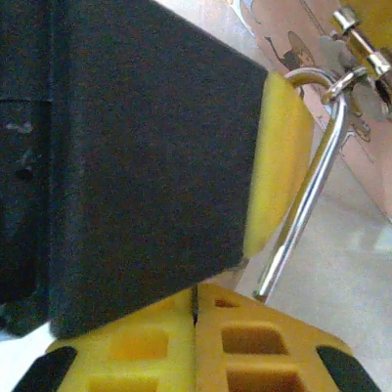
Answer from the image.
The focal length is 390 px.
alignment move for the hasp at column 375, row 20? Measure in m.
Answer:
right 0.033 m and up 0.065 m
Along the approach axis only, how far from the fingertips to the hasp at column 375, row 20? Measure in m.
Answer:
0.007 m
